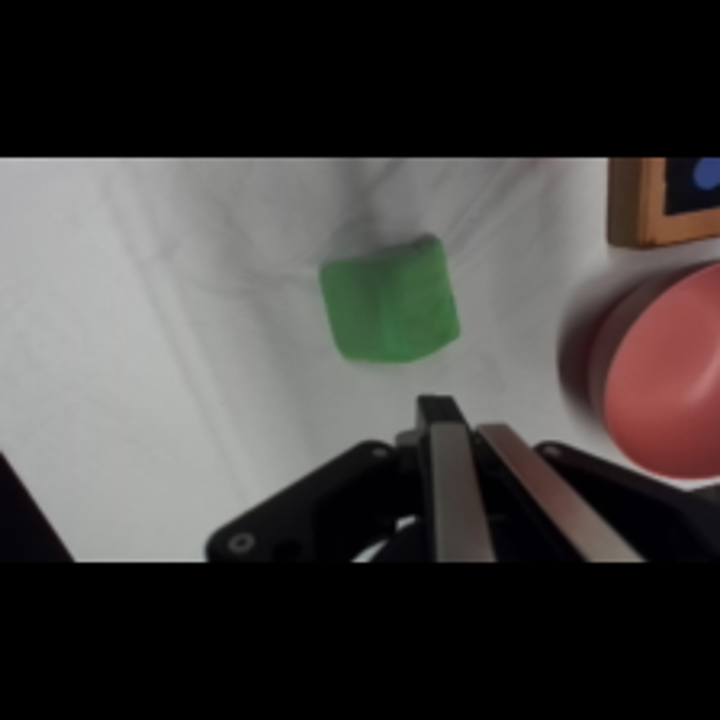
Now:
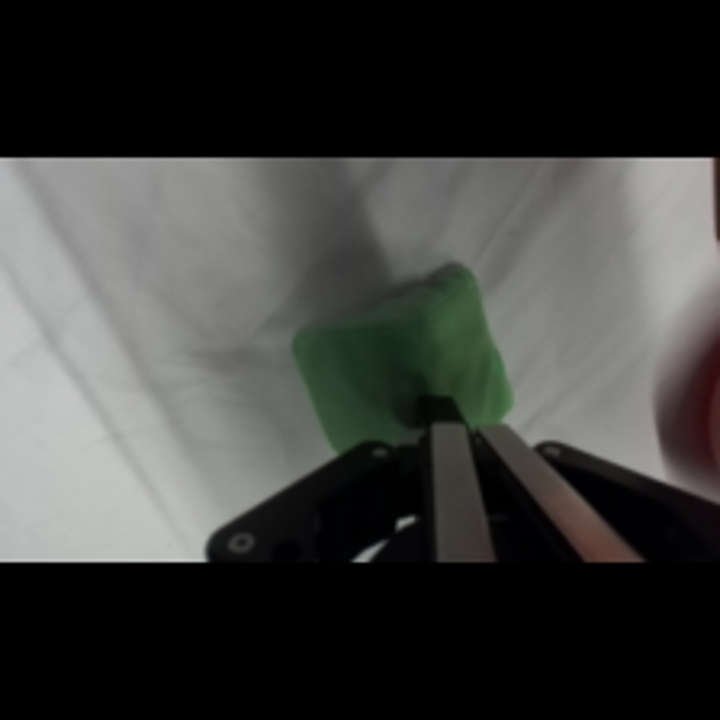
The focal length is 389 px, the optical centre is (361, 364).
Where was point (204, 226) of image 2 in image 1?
[272, 190]
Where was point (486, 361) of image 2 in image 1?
[442, 300]
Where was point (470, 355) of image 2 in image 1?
[431, 293]
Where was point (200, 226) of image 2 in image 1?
[270, 189]
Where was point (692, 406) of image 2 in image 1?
[584, 354]
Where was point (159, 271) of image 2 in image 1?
[239, 215]
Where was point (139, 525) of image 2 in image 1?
[202, 387]
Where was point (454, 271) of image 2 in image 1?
[430, 240]
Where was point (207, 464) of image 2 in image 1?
[252, 350]
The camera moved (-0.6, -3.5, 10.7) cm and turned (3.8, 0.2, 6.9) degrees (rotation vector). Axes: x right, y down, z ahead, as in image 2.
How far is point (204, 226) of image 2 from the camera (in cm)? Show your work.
In image 1: (272, 190)
Lens distortion: small
With the camera's turn undone = (272, 190) rotated by (-3.8, -0.2, -6.9) degrees = (255, 232)
Disparity in x = 255 - 204 = 51 px
Pixels from centre = 255 - 361 = -106 px
Depth = (focal length × move right - pixels from centre × move ahead) / disparity = (389 × (-0.6) - (-106) × 10.7) / 51 = (-233.4 - (-1134.2)) / 51 = 900.8 / 51 = 17.7 cm
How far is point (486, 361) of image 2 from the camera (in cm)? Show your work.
In image 1: (442, 300)
Lens distortion: small
With the camera's turn undone = (442, 300) rotated by (-3.8, -0.2, -6.9) degrees = (433, 317)
Disparity in x = 433 - 486 = -53 px
Pixels from centre = 433 - 361 = 72 px
Depth = (focal length × move right - pixels from centre × move ahead) / disparity = (389 × (-0.6) - 72 × 10.7) / (-53) = (-233.4 - 770.4) / (-53) = -1003.8 / (-53) = 18.9 cm
